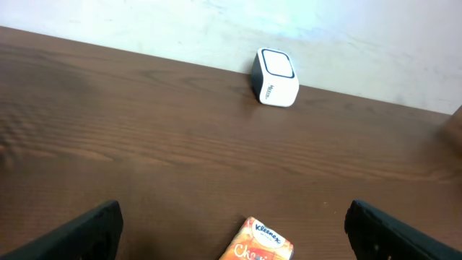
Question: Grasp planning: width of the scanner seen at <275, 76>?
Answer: About 11.8 centimetres.

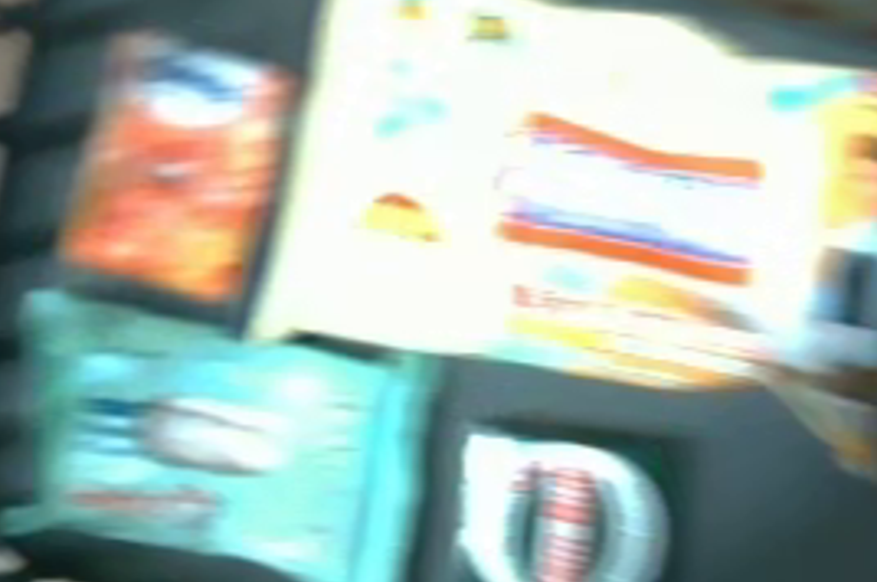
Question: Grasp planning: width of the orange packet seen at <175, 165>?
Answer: About 5.8 centimetres.

